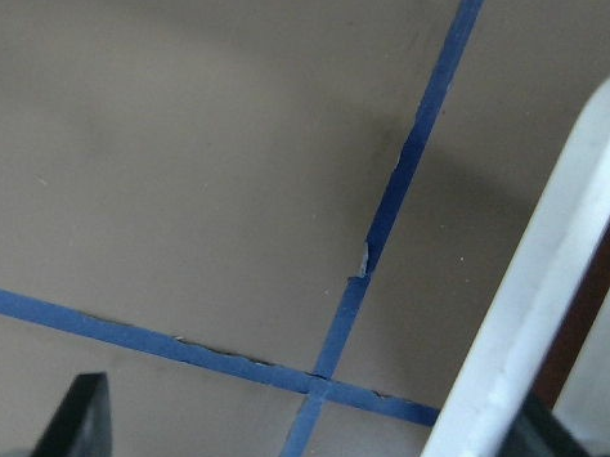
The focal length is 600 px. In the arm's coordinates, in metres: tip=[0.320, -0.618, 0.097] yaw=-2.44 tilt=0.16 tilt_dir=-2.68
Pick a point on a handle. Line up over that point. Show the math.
Handle: at (561, 267)
Going straight down, the gripper lands at: (234, 270)
Error right in the picture ≈ 0.047 m
Error up in the picture ≈ 0.043 m
Picture right, in the arm's axes = (cos(yaw), sin(yaw)) = (cos(-2.44), sin(-2.44)) = (-0.764, -0.645)
Picture up, in the arm's axes = (-sin(yaw), cos(yaw)) = (0.645, -0.764)
Move = error right · picture right + error up · picture up = 0.047 · (-0.764, -0.645) + 0.043 · (0.645, -0.764) = (-0.008, -0.063) m
New position = tip + move = (0.320, -0.618) + (-0.008, -0.063) = (0.312, -0.681) m
Distance to move = √((-0.008)² + (-0.063)²) = 0.064 m
Lined up to begin with (within 0.02 m)? 0.064 ≥ 0.02, so no
